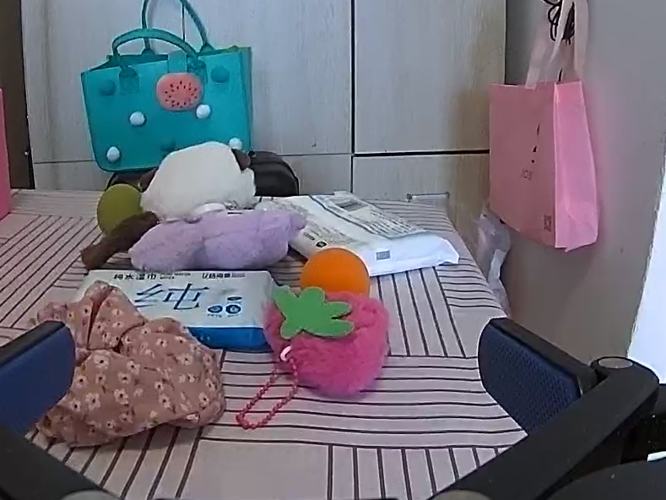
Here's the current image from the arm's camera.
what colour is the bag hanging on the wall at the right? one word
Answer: Pink
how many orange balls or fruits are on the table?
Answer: just one
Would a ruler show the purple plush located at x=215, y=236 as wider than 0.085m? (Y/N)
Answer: N
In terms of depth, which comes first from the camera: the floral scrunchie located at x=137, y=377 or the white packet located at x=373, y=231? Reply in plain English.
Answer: For the floral scrunchie located at x=137, y=377 versus the white packet located at x=373, y=231, closer to the camera is the floral scrunchie.
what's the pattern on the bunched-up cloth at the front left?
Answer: It has small pale flowers on a dusty pink background.
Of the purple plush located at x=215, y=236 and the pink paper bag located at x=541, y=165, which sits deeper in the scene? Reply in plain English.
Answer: Of the pair the purple plush located at x=215, y=236 and the pink paper bag located at x=541, y=165, the one farther out is the pink paper bag.
